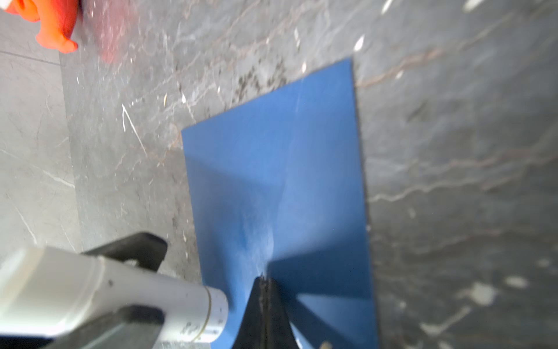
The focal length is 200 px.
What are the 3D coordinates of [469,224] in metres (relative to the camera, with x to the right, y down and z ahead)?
(0.054, 0.012, 0.052)

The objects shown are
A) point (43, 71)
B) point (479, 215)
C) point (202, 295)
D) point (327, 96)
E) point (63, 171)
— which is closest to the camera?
point (479, 215)

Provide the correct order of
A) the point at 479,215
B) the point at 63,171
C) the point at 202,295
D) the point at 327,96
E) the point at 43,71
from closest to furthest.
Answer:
the point at 479,215, the point at 327,96, the point at 202,295, the point at 43,71, the point at 63,171

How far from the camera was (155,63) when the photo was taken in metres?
0.149

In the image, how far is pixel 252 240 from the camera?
0.335 feet

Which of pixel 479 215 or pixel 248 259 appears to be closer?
pixel 479 215

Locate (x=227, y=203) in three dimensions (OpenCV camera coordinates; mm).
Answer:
(-22, 15, 111)

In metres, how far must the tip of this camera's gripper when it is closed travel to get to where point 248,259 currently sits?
0.016

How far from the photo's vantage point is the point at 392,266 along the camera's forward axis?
0.211 feet

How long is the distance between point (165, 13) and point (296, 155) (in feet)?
0.441

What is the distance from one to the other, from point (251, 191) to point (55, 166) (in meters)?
0.617

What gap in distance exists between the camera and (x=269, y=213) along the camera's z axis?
0.093 metres

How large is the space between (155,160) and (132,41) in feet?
0.324

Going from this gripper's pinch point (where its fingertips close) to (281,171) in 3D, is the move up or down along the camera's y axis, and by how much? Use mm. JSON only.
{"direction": "up", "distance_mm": 52}

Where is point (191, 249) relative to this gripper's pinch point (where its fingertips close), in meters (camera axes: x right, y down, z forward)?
(-0.055, 0.001, 0.050)

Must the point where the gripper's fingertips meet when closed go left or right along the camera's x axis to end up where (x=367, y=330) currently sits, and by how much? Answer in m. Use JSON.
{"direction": "right", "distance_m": 0.038}

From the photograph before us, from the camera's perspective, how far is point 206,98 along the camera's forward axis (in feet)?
0.377

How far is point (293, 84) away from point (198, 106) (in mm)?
68

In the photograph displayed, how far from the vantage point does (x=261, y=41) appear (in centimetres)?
8.7

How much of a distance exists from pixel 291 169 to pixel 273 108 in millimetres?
26

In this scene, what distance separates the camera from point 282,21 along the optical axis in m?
0.080

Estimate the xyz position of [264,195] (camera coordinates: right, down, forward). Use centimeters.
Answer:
(-0.1, 0.9, 9.4)

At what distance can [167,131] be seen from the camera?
0.147 meters

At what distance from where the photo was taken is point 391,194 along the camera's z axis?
0.206ft

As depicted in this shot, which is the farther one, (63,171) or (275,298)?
(63,171)

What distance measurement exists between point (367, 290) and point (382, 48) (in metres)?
0.076

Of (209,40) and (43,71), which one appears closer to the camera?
(209,40)
